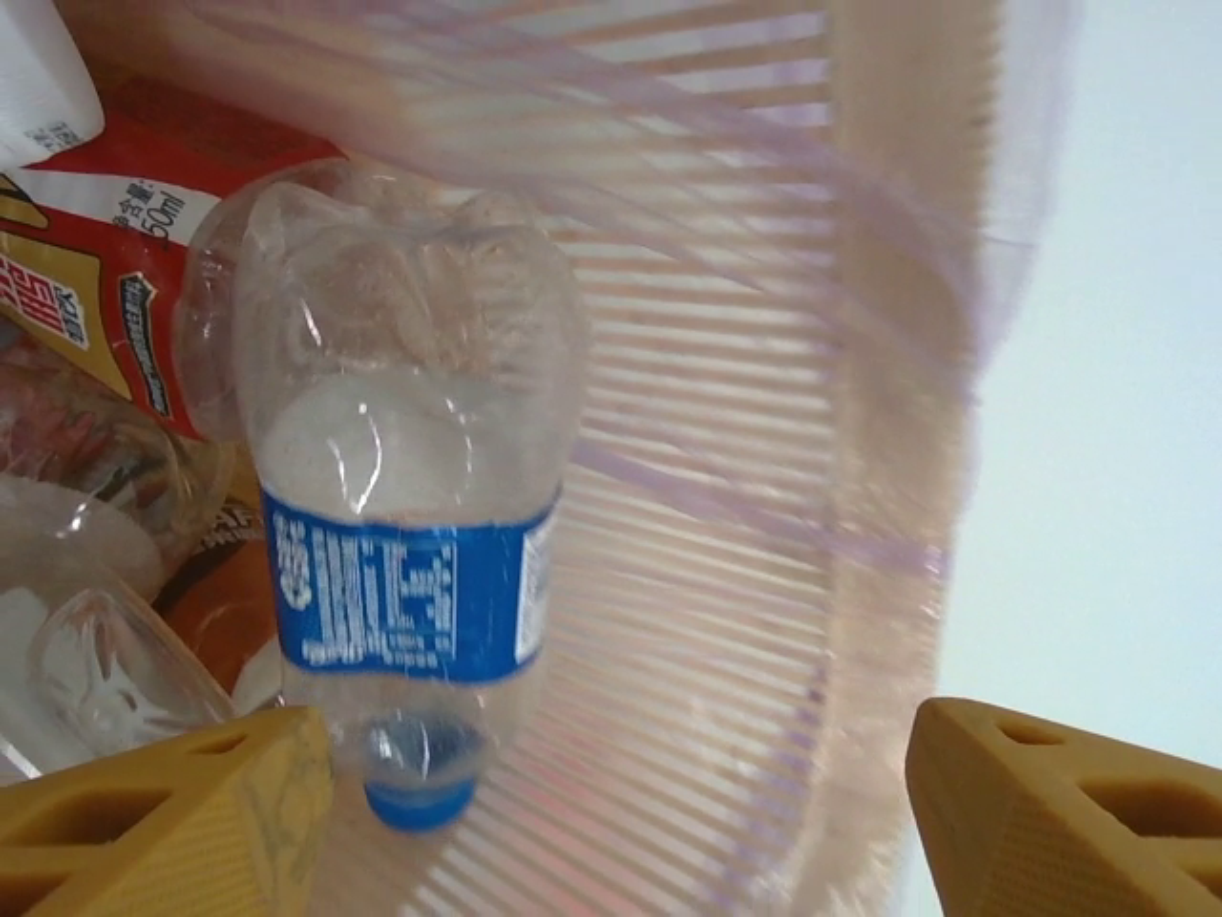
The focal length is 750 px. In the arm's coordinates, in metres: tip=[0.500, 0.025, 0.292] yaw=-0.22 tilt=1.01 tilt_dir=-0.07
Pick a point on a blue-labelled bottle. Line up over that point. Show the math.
Blue-labelled bottle: at (411, 602)
Going straight down, the gripper lands at: (265, 593)
Error right in the picture ≈ 0.015 m
Error up in the picture ≈ -0.004 m
Picture right, in the arm's axes = (cos(yaw), sin(yaw)) = (cos(-0.22), sin(-0.22)) = (0.976, -0.218)
Picture up, in the arm's axes = (-sin(yaw), cos(yaw)) = (0.218, 0.976)
Move = error right × picture right + error up × picture up = 0.015 × (0.976, -0.218) + (-0.004) × (0.218, 0.976) = (0.014, -0.007) m
Target = tip + move = (0.500, 0.025) + (0.014, -0.007) = (0.514, 0.018) m
Length of the move = √(0.014² + (-0.007)²) = 0.016 m
Lined up before moving (within 0.02 m)? 0.016 < 0.02, so yes
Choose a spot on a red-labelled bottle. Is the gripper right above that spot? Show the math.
Red-labelled bottle: at (115, 191)
Going straight down, the gripper lands at: (265, 593)
Error right in the picture ≈ 0.003 m
Error up in the picture ≈ 0.068 m
Picture right, in the arm's axes = (cos(yaw), sin(yaw)) = (cos(-0.22), sin(-0.22)) = (0.976, -0.218)
Picture up, in the arm's axes = (-sin(yaw), cos(yaw)) = (0.218, 0.976)
Move = error right × picture right + error up × picture up = 0.003 × (0.976, -0.218) + 0.068 × (0.218, 0.976) = (0.018, 0.066) m
Target = tip + move = (0.500, 0.025) + (0.018, 0.066) = (0.518, 0.091) m
Length of the move = √(0.018² + 0.066²) = 0.068 m
Lined up (within 0.02 m)? 0.068 ≥ 0.02, so no
